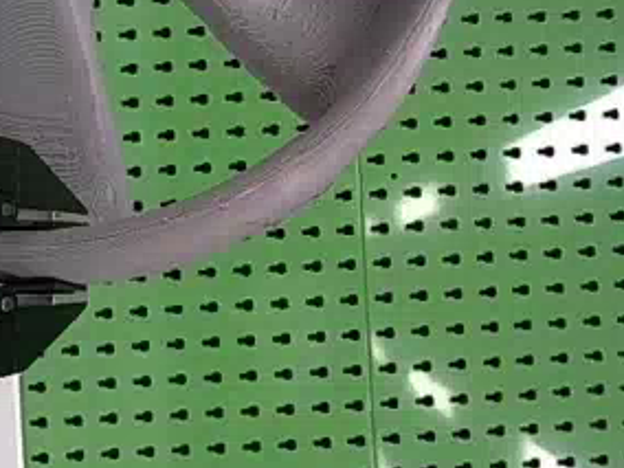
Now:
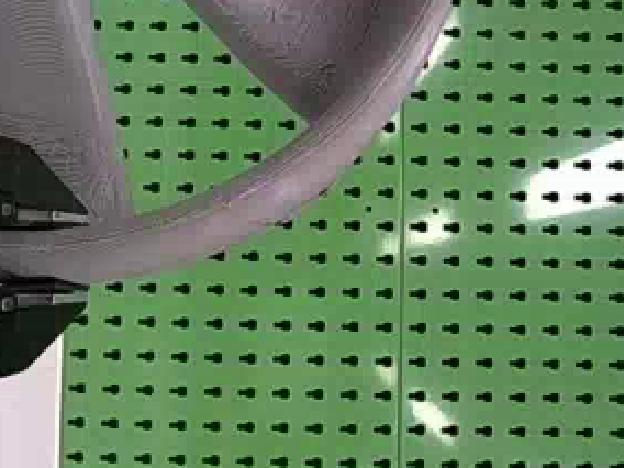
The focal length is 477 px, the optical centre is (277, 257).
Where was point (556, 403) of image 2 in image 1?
[531, 364]
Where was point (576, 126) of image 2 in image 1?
[534, 77]
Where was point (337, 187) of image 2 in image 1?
hidden
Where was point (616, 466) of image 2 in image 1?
[595, 424]
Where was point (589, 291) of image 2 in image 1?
[558, 247]
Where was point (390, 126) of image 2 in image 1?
hidden
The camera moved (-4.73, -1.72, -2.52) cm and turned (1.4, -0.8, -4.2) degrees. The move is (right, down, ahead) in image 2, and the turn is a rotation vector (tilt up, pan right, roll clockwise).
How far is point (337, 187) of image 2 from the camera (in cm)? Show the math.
In image 1: hidden, so can't triangulate
Depth ≈ 65.8 cm
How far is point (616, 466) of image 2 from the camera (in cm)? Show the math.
In image 1: (595, 424)
Lens distortion: small
Corrected for the turn = (595, 424) rotated by (-1.4, 0.8, 4.2) degrees = (594, 462)
Parallax in x = 594 - 616 = -22 px
Pixels from centre = 594 - 277 = 317 px
Depth = (focal length × move right - pixels from centre × move ahead) / parallax = (477 × (-4.73) - 317 × (-2.52)) / (-22) = (-2256.21 - (-798.84)) / (-22) = -1457.37 / (-22) = 66.2 cm
